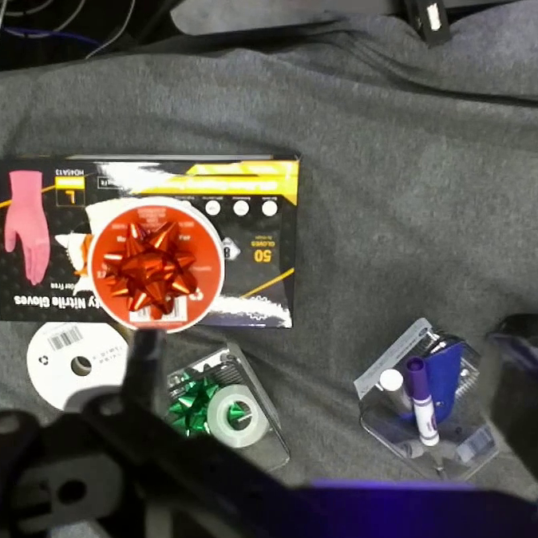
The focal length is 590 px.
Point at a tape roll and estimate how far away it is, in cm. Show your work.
Pixel: (234, 393)
Endpoints: (218, 391), (250, 445)
Size in the image = √((250 − 218)² + (445 − 391)²) = 63 px
True size ≈ 5.4 cm
Distance = focal length × true size ÷ size in the image = 590 × 5.4 ÷ 63 = 50.6 cm
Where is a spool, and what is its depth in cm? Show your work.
Pixel: (152, 212)
Endpoints: (88, 264), (223, 264)
Size in the image = 223 − 88 = 135 px
True size ≈ 9.8 cm
Distance = focal length × true size ÷ size in the image = 590 × 9.8 ÷ 135 = 42.8 cm
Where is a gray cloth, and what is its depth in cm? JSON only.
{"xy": [514, 176], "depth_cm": 46.8}
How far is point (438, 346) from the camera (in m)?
0.44
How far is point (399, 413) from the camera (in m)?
0.47
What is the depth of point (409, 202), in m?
0.48
